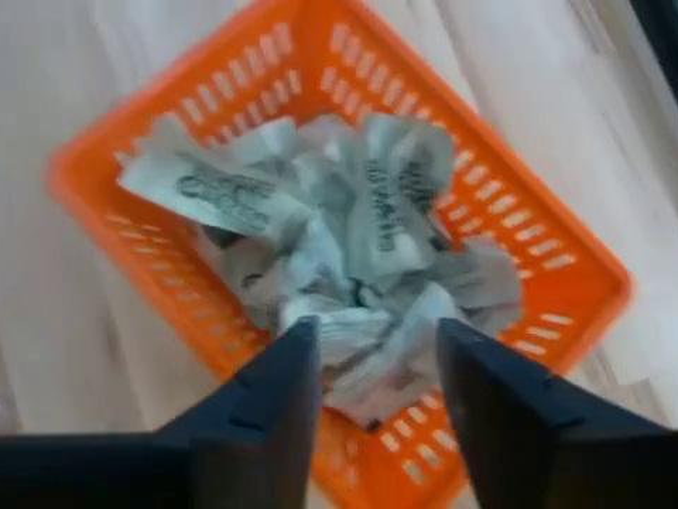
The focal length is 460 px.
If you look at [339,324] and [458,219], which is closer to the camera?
[339,324]

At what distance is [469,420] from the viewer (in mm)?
86

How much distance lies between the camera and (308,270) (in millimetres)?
160

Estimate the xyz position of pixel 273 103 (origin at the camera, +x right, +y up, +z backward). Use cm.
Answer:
(-2.5, 5.7, -17.4)

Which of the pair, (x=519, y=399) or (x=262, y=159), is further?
(x=262, y=159)

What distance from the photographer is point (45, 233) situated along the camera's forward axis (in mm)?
186

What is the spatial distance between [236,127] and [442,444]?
0.130m

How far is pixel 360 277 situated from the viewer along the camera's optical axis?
163 millimetres

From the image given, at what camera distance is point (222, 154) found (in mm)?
159

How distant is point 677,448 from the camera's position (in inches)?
1.58

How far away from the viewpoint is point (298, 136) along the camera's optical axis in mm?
170

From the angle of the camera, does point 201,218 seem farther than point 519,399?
Yes

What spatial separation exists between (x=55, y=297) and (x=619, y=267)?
0.205m

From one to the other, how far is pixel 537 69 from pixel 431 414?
166 millimetres

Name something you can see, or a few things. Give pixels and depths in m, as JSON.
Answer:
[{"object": "orange bin", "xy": [109, 157], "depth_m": 0.143}]

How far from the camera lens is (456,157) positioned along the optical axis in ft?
0.518

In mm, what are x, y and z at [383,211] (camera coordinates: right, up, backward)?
(16, 15, -163)

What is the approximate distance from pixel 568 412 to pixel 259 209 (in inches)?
4.81
